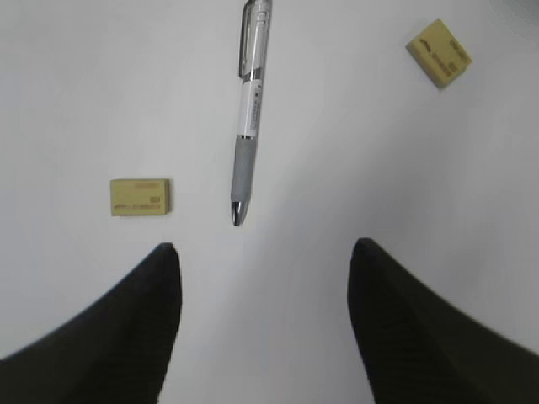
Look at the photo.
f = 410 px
the pen up/down from approach axis (gripper frame) = 2.5 inches up
remaining TCP advance to the eraser near (434, 48) = 6.0 inches
the pen offset from the gripper tips along pointing direction = 6.5 inches
Image up/down needed from the tool axis for the eraser near (434, 48) = Up
L/R offset from the fingertips to the eraser near (434, 48) = 4.0 inches to the right
